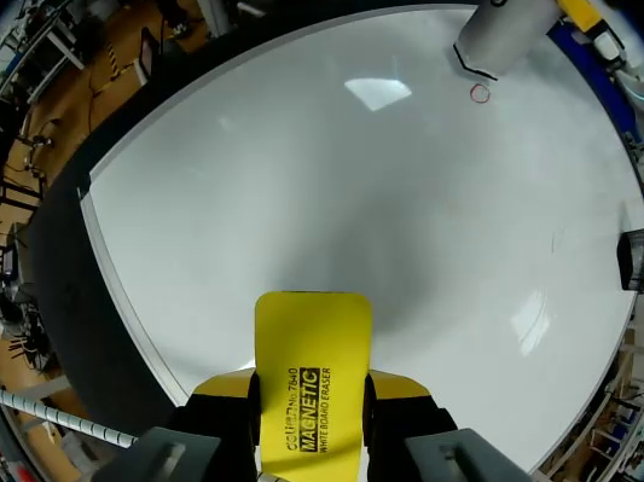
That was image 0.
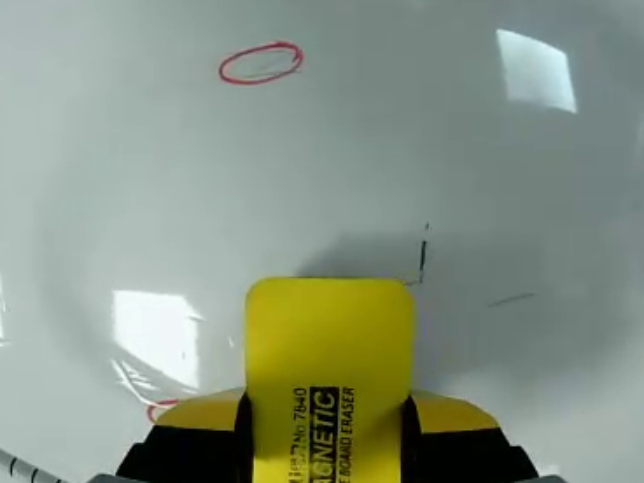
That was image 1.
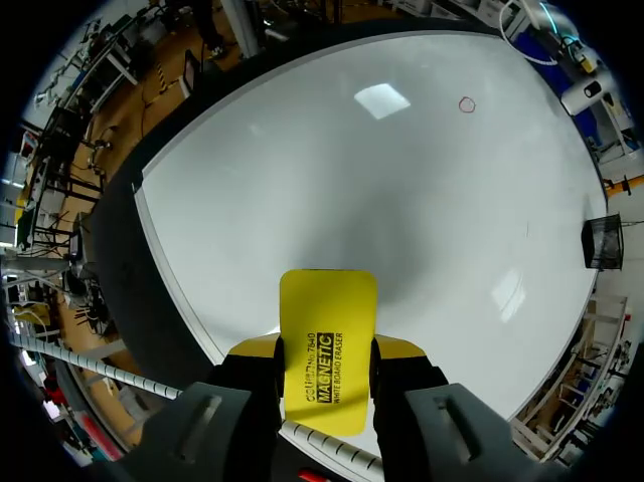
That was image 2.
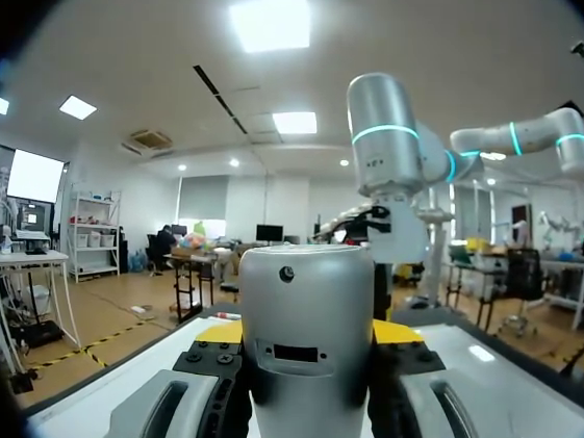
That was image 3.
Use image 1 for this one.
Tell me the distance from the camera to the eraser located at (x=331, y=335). 0.096m.
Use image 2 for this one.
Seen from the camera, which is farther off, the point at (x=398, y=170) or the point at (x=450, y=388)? The point at (x=398, y=170).
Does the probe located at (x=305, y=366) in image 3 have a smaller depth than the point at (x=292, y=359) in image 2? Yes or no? Yes.
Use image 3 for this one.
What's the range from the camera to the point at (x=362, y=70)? 1.815m.
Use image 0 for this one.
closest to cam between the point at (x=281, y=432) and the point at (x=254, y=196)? The point at (x=281, y=432).
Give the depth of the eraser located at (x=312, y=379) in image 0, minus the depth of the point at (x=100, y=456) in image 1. -0.058m.
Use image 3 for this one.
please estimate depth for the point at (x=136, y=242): 4.168m.
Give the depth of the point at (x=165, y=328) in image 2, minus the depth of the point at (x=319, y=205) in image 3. -4.618m.
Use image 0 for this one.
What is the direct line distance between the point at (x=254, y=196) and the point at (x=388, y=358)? 0.141m.
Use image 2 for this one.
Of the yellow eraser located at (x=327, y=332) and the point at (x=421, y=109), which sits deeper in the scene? The point at (x=421, y=109).
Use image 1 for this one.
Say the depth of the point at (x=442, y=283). 0.143m.
